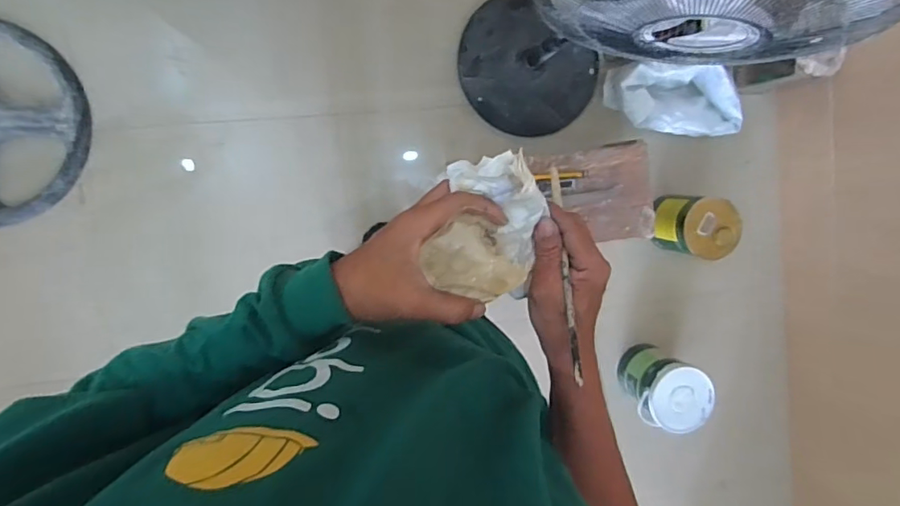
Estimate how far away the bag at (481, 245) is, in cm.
42.1
